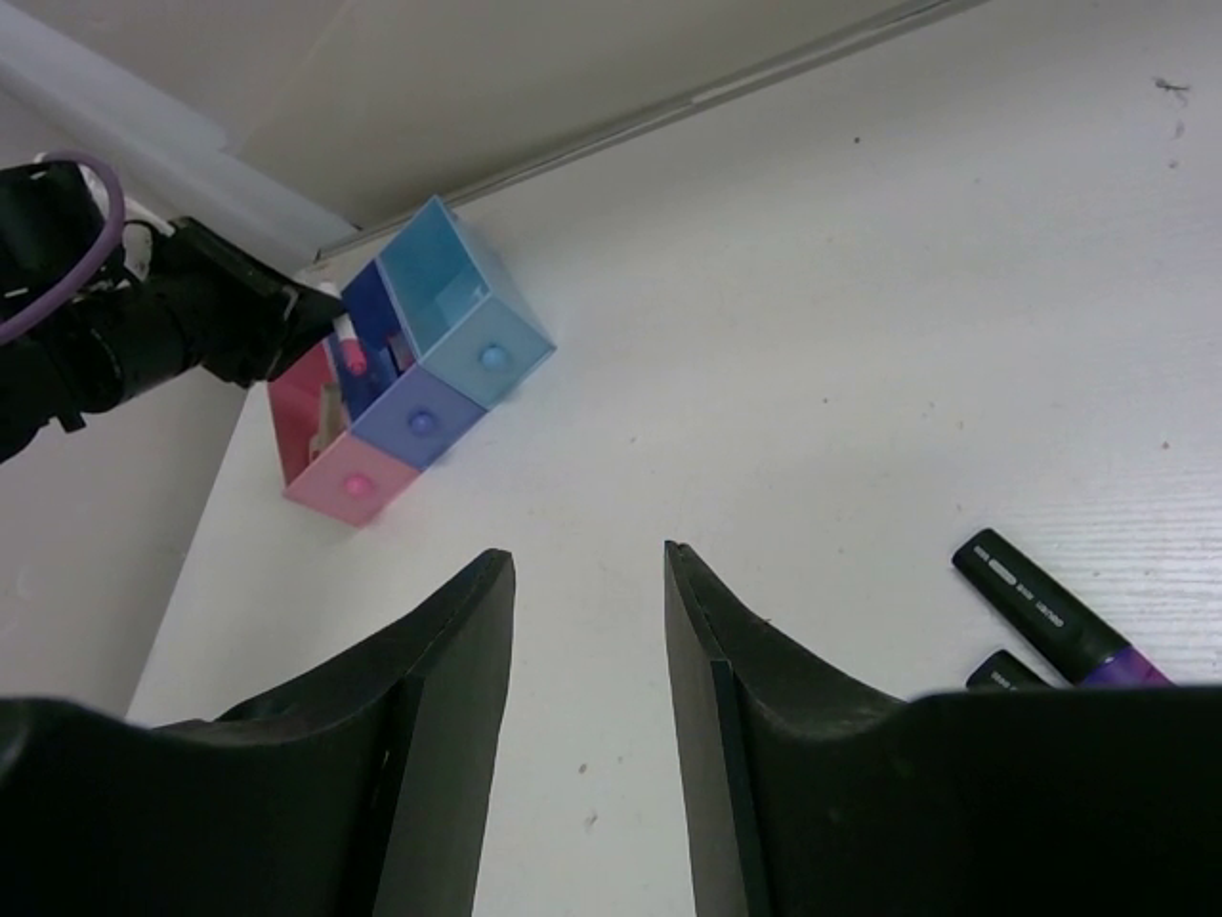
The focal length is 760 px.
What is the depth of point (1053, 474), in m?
0.344
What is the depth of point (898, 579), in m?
0.362
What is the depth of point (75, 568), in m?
0.733
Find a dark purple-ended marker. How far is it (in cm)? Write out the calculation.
Location: (1058, 625)
Endpoints: (1037, 649), (1077, 601)
Size in the image = √((1077 − 1037)² + (649 − 601)²) = 62 px
True size ≈ 2.6 cm
Depth = focal length × true size / size in the image = 760 × 2.6 / 62 = 31.9 cm
